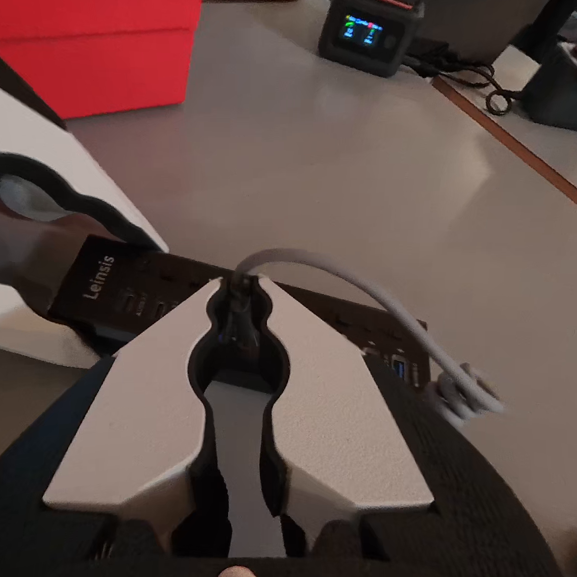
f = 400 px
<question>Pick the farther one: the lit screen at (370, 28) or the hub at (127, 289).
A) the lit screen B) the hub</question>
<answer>A) the lit screen</answer>
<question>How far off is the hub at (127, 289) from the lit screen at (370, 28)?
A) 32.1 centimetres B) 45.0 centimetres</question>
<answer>A) 32.1 centimetres</answer>
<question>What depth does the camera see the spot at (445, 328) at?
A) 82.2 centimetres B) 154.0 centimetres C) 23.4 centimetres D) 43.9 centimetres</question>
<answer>C) 23.4 centimetres</answer>
